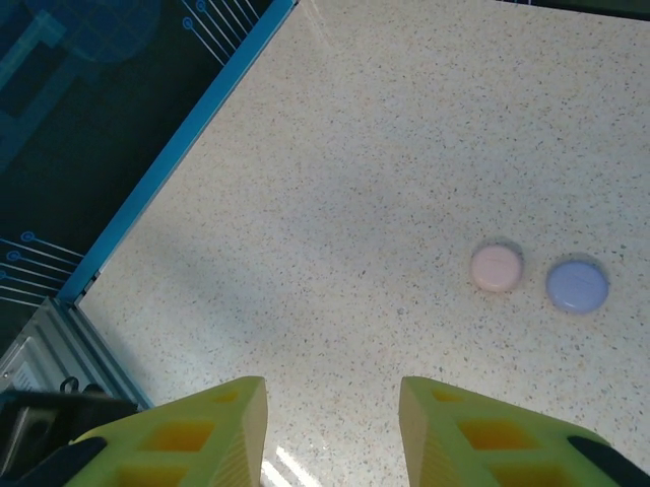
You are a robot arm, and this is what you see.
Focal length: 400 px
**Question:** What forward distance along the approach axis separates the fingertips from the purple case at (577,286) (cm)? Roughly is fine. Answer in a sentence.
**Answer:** The approach depth from the fingertips to the purple case at (577,286) is about 24 centimeters.

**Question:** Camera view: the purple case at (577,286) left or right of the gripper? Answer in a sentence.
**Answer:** In this image, the purple case at (577,286) sits on the gripper's right.

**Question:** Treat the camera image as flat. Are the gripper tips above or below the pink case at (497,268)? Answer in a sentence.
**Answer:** In the camera image, the gripper tips are below the pink case at (497,268).

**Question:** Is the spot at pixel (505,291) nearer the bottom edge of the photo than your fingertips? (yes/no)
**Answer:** No.

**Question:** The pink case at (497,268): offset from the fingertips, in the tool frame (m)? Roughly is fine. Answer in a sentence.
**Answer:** Using the gripper's own axes, the move from the fingertips to the pink case at (497,268) is 0.17 meters right, 0.12 meters down and 0.27 meters forward.

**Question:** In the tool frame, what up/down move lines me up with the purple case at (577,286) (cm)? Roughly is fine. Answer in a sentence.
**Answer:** In the gripper frame, the vertical correction needed to align with the purple case at (577,286) is 12 centimeters down.

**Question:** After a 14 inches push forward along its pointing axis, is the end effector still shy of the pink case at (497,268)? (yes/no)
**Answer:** No.

